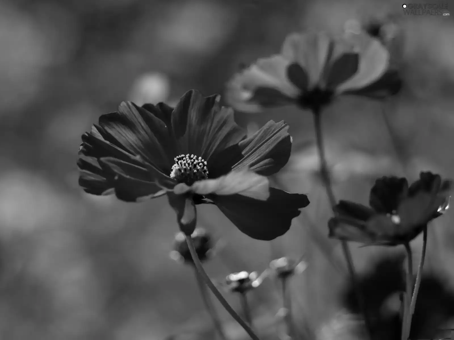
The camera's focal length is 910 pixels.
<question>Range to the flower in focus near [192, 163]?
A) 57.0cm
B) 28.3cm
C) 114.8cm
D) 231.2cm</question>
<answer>B</answer>
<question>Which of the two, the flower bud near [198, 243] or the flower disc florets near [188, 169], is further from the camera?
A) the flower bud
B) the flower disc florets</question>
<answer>A</answer>
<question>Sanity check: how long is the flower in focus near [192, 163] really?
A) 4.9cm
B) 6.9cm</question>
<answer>B</answer>
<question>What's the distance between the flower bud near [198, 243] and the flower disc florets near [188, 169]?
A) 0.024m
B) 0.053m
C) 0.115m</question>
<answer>B</answer>
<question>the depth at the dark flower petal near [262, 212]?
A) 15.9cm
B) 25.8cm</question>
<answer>B</answer>
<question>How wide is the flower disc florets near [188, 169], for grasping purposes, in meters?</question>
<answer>0.011m</answer>
